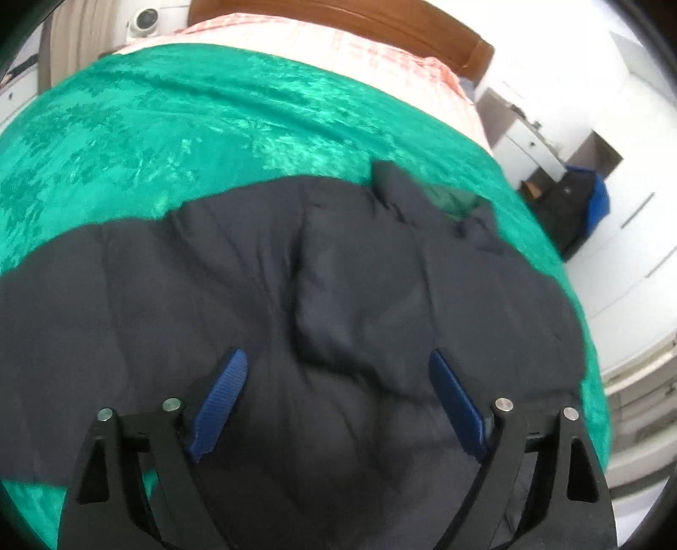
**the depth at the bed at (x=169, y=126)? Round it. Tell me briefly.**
Roughly 10 in.

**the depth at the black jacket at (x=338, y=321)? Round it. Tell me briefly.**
Roughly 7 in.

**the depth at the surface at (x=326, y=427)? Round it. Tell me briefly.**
Roughly 5 in.

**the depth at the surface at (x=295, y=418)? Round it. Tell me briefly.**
Roughly 5 in.

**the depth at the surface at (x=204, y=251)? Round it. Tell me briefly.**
Roughly 6 in.

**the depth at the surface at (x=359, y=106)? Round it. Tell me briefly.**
Roughly 21 in.

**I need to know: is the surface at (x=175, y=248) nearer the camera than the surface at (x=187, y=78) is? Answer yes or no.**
Yes

